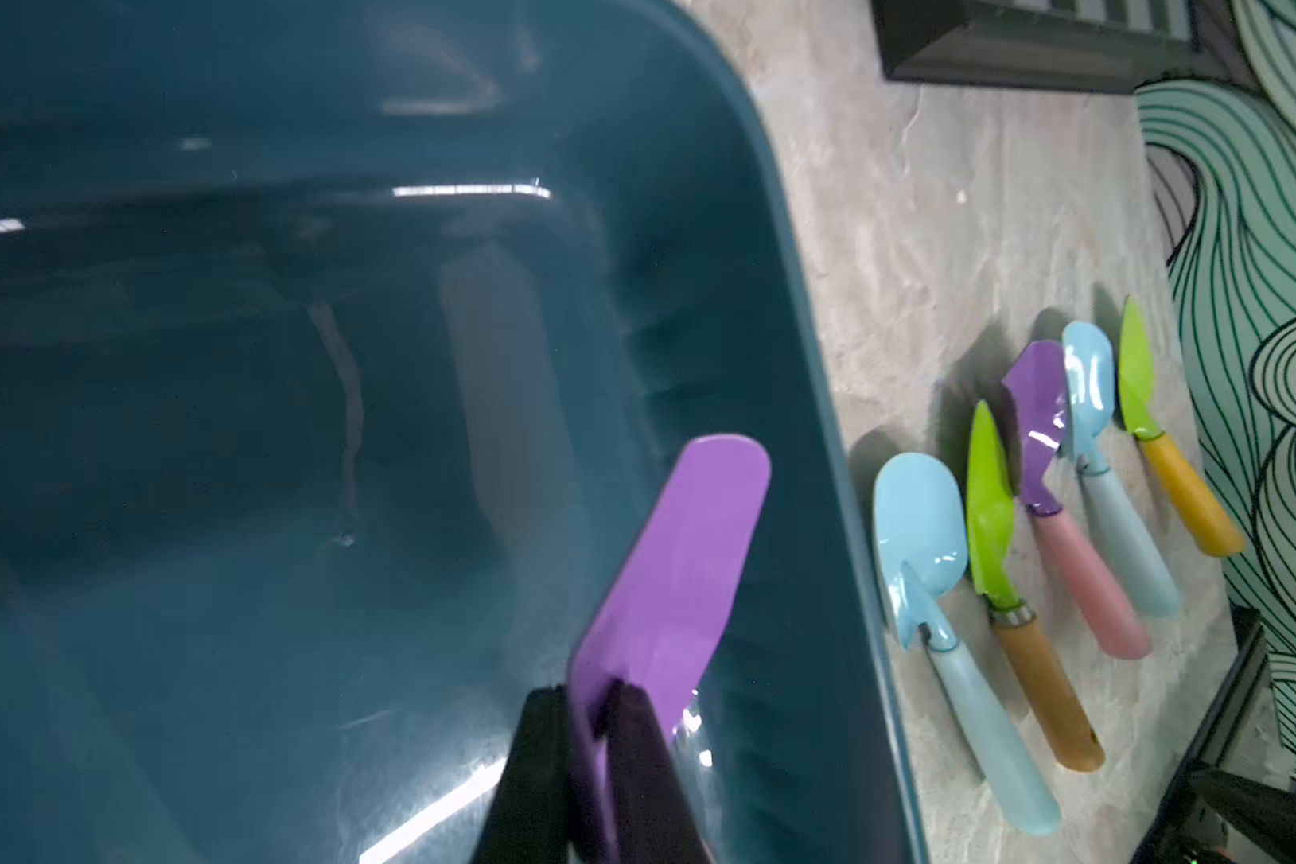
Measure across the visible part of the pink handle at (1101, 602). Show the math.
Physical size: about 10.3 cm
Edge pixels: (1046, 516), (1137, 658)
Size in the image = sqrt((1137 - 1046)^2 + (658 - 516)^2) = 169 px
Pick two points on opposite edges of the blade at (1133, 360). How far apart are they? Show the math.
Physical size: about 10.5 cm
Edge pixels: (1125, 301), (1144, 439)
Size in the image = sqrt((1144 - 1125)^2 + (439 - 301)^2) = 139 px
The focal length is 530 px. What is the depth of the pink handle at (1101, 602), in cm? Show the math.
Depth = focal length * physical size / size in the image = 530 * 10.3 / 169 = 32.3 cm
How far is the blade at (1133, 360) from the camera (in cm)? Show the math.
Depth = focal length * physical size / size in the image = 530 * 10.5 / 139 = 40.0 cm
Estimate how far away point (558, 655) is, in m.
0.18
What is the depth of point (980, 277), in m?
0.32
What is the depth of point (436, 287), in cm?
16.2
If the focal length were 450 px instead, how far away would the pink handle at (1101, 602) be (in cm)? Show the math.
Depth = focal length * physical size / size in the image = 450 * 10.3 / 169 = 27.4 cm
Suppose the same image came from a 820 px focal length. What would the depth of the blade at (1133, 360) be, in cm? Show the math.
Depth = focal length * physical size / size in the image = 820 * 10.5 / 139 = 61.9 cm
